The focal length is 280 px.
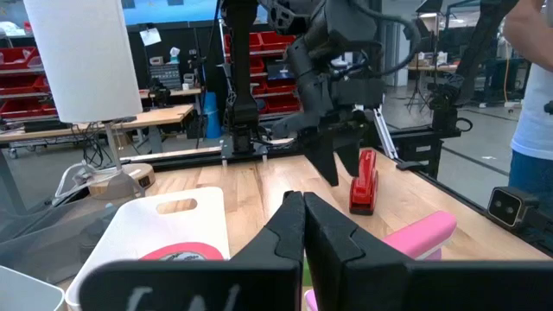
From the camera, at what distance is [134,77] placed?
0.60 m

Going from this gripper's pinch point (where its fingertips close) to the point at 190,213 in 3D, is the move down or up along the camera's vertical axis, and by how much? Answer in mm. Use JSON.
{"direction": "down", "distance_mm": 65}

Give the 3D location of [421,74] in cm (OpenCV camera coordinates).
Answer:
(226.0, -132.7, 441.0)

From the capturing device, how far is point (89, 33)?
509 mm

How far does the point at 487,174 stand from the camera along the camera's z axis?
2451mm

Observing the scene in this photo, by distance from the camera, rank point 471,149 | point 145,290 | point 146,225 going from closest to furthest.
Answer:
1. point 145,290
2. point 146,225
3. point 471,149

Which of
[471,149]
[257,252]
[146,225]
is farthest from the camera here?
[471,149]

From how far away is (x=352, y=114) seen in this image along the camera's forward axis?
399 millimetres

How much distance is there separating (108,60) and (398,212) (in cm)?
60.2

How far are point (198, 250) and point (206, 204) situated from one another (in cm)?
7.9

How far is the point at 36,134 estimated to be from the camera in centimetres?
184.7

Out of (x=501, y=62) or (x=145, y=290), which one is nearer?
(x=145, y=290)

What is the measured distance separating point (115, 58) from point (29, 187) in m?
3.32

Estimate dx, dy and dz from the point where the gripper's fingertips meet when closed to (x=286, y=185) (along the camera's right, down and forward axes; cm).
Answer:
(0.6, 3.8, 48.6)

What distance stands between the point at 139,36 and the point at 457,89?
4600 millimetres

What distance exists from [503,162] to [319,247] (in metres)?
3.33

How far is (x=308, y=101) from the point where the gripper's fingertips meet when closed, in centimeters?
28.2

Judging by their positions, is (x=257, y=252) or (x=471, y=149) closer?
(x=257, y=252)

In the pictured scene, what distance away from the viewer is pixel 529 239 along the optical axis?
36.0 centimetres

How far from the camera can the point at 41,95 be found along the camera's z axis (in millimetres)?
3763

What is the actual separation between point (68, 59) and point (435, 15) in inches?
197.40

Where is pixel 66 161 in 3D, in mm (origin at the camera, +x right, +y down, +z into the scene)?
(-2730, 36, 3568)

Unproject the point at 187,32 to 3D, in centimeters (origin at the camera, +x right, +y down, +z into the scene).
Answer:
(-138.2, -191.6, 422.9)

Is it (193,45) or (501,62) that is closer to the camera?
(193,45)

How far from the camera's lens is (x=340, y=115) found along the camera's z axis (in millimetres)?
381

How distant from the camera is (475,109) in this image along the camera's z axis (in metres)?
4.76

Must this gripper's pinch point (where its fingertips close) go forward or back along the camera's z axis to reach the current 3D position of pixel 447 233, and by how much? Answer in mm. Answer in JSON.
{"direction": "forward", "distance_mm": 177}
